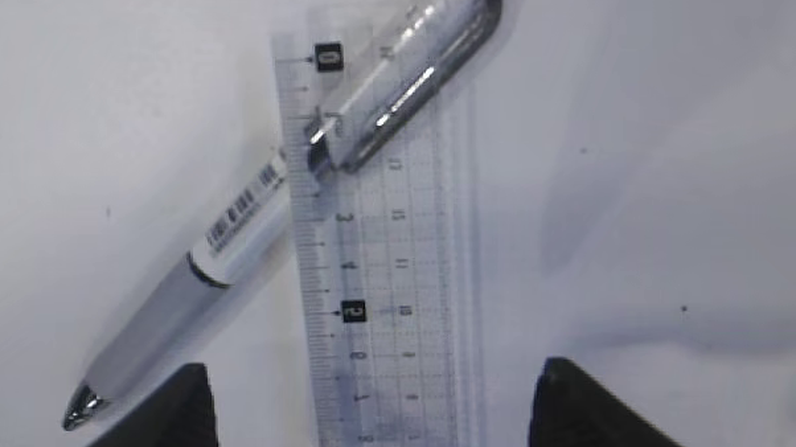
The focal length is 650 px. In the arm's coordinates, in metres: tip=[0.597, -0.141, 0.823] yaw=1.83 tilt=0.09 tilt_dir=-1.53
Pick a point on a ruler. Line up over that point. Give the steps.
Ruler: at (370, 225)
Going straight down, the gripper lands at: (375, 329)
Offset right in the image ≈ -0.001 m
Offset up in the image ≈ 0.022 m
Image right, in the arm's axes = (cos(yaw), sin(yaw)) = (cos(1.83), sin(1.83)) = (-0.256, 0.967)
Image up, in the arm's axes = (-sin(yaw), cos(yaw)) = (-0.967, -0.256)
Move = offset right · image right + offset up · image up = -0.001 · (-0.256, 0.967) + 0.022 · (-0.967, -0.256) = (-0.021, -0.007) m
Goal = tip + move = (0.597, -0.141) + (-0.021, -0.007) = (0.576, -0.148) m
Length of the move = √((-0.021)² + (-0.007)²) = 0.022 m
Already lined up (within 0.02 m)? 0.022 ≥ 0.02, so no
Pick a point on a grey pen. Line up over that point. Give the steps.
Grey pen: at (454, 13)
Going straight down, the gripper lands at: (375, 329)
Offset right in the image ≈ 0.014 m
Offset up in the image ≈ 0.063 m
Image right, in the arm's axes = (cos(yaw), sin(yaw)) = (cos(1.83), sin(1.83)) = (-0.256, 0.967)
Image up, in the arm's axes = (-sin(yaw), cos(yaw)) = (-0.967, -0.256)
Move = offset right · image right + offset up · image up = 0.014 · (-0.256, 0.967) + 0.063 · (-0.967, -0.256) = (-0.065, -0.003) m
Goal = tip + move = (0.597, -0.141) + (-0.065, -0.003) = (0.532, -0.144) m
Length of the move = √((-0.065)² + (-0.003)²) = 0.065 m
Already lined up (within 0.02 m)? 0.065 ≥ 0.02, so no
